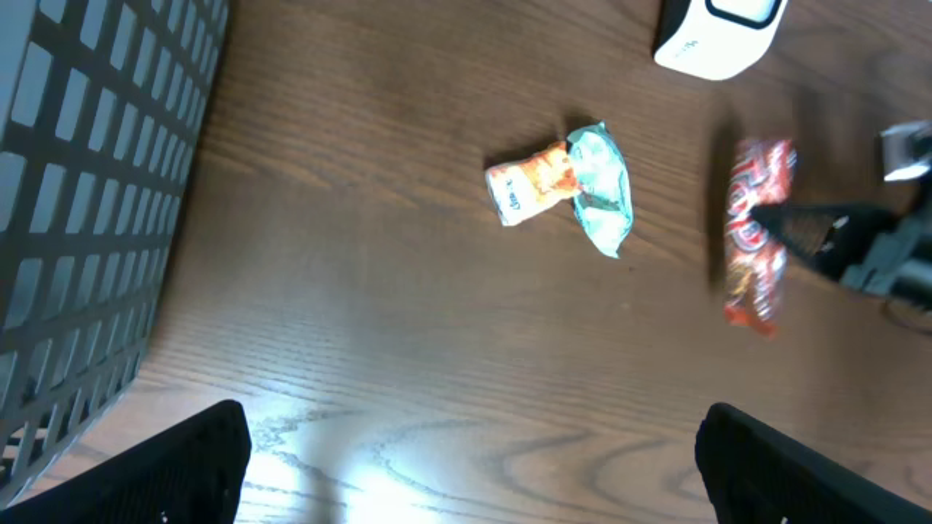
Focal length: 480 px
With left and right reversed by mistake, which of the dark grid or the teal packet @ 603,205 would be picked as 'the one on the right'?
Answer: The dark grid
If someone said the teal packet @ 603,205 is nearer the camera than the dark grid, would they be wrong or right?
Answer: Wrong
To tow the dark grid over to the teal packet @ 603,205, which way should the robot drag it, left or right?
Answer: Right
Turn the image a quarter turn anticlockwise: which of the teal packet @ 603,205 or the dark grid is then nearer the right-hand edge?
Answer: The dark grid
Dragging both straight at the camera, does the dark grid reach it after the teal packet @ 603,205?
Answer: No
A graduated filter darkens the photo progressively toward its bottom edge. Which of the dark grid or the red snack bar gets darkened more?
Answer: The dark grid
